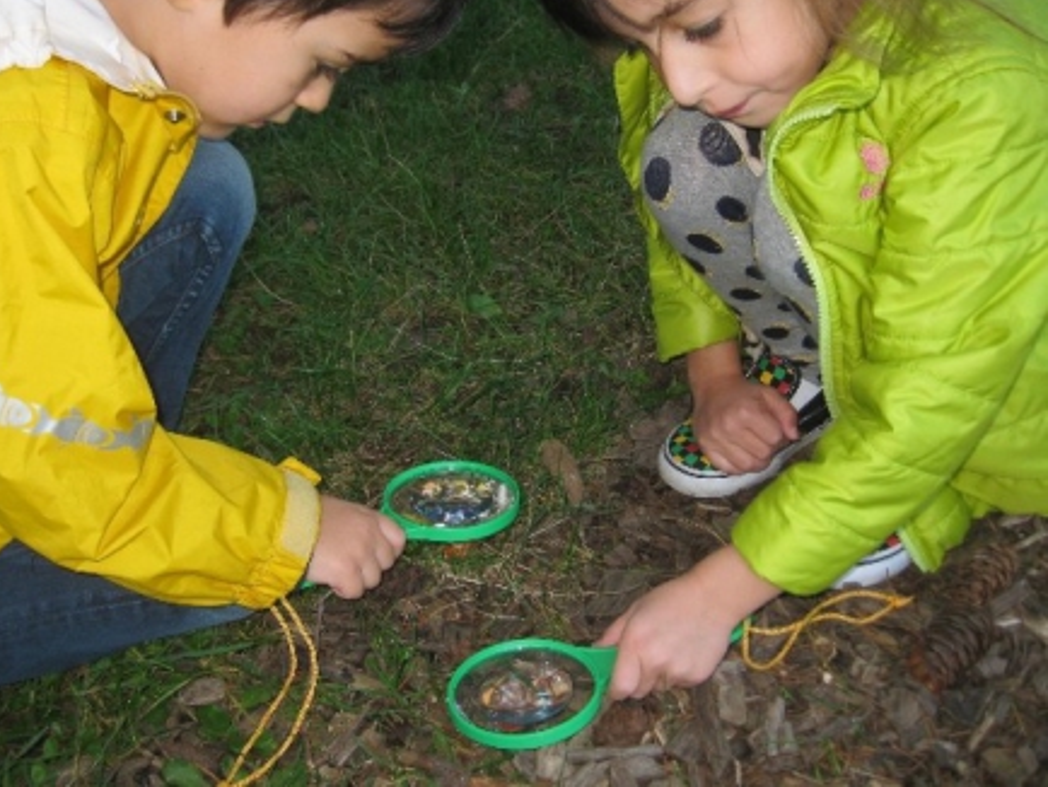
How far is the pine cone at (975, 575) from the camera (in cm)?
68.0
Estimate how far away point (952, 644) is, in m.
0.644
